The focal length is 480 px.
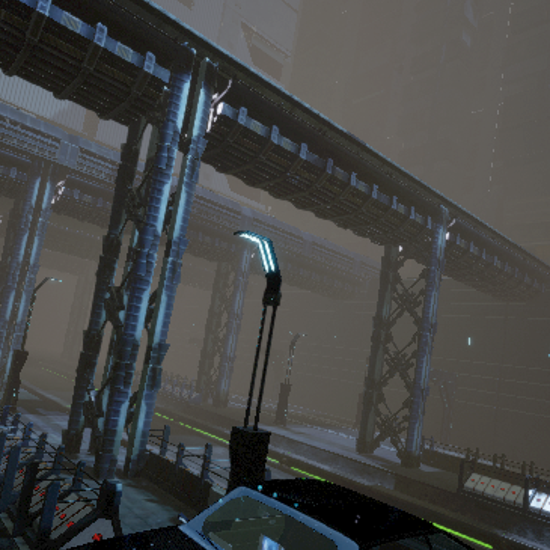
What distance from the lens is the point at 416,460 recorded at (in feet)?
68.8

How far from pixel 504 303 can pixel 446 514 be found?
20.6m

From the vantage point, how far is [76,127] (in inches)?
2040

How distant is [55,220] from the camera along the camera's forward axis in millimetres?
39057

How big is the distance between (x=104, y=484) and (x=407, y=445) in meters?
16.1

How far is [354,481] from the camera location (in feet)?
60.1

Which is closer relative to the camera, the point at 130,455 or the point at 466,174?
the point at 130,455

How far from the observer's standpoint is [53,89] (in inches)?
549

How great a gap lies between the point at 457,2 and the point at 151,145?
5456 centimetres

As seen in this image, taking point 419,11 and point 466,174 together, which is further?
point 419,11

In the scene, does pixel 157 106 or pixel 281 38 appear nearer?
pixel 157 106

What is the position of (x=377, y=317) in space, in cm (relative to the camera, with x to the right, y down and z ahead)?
(506, 217, 2371)

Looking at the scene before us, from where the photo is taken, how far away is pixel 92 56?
1247cm

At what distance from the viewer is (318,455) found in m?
22.3

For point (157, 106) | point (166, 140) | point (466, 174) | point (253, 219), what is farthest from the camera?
point (466, 174)

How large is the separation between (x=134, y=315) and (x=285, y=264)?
24252mm

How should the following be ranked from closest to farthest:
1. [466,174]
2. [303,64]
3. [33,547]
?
[33,547]
[466,174]
[303,64]

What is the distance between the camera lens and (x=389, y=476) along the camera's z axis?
19.3 m

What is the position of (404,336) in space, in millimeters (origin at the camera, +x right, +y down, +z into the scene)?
(10234, 5007, 37818)

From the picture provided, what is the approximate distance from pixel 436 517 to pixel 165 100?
16.7 metres

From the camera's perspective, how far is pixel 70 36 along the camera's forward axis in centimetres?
1227

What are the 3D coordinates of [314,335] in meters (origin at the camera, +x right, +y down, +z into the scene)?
(3.70, 5.84, 45.21)

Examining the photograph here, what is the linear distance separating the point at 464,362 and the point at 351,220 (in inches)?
712
